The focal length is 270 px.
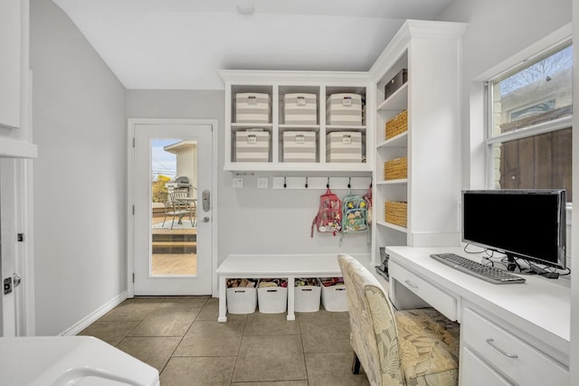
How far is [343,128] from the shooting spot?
2.67m

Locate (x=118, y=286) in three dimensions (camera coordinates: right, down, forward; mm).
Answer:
(-1818, 988, 2912)

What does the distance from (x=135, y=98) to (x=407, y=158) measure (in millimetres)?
2861

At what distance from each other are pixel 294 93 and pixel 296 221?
1328 mm

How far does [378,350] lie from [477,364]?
0.37 metres

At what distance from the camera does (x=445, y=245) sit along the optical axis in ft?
6.28

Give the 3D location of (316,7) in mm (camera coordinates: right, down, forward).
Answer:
(210, -1461, 2164)

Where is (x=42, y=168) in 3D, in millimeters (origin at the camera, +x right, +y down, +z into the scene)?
(-1786, -177, 1989)

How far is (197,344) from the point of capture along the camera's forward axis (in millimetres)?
2143

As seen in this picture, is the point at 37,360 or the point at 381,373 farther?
the point at 381,373

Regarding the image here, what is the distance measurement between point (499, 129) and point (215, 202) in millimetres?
2551

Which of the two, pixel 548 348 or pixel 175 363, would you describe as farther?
pixel 175 363

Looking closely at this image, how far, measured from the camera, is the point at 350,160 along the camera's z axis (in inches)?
104

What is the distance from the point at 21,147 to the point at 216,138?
2520mm

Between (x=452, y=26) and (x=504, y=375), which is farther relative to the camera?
(x=452, y=26)

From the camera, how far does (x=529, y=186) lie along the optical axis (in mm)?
1533

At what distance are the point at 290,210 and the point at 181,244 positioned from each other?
1.28 metres

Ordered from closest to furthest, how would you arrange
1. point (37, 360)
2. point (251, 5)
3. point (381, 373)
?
point (37, 360) → point (381, 373) → point (251, 5)

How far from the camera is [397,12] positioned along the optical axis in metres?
2.19

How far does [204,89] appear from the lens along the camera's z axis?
119 inches

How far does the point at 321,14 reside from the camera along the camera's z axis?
225 cm

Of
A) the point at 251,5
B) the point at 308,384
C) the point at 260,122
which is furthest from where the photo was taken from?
the point at 260,122

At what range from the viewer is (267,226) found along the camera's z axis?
3.03m
